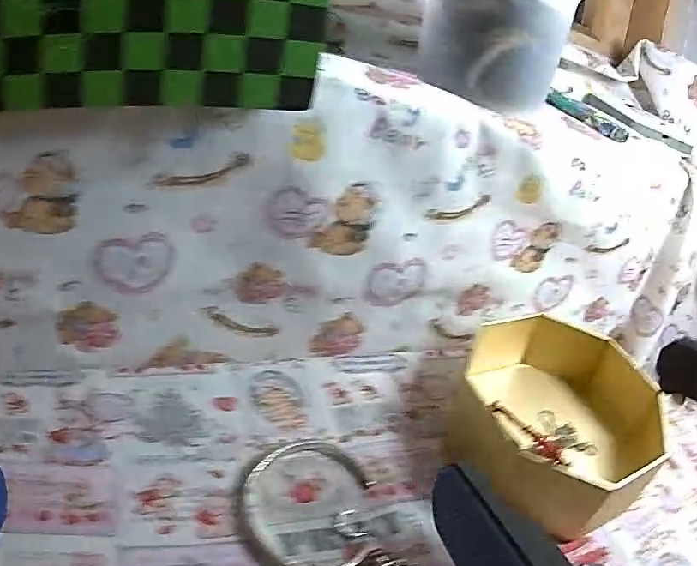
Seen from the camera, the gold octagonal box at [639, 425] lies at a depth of 26.9 cm.
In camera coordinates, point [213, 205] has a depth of 21.4 cm.
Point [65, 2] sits 12.6 cm from the camera.
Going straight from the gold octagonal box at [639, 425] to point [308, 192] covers 22.9 cm.
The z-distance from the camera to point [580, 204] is 29.0 cm.
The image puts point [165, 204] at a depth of 20.5 cm.
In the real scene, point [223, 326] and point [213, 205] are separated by 6.8 cm, point to point.
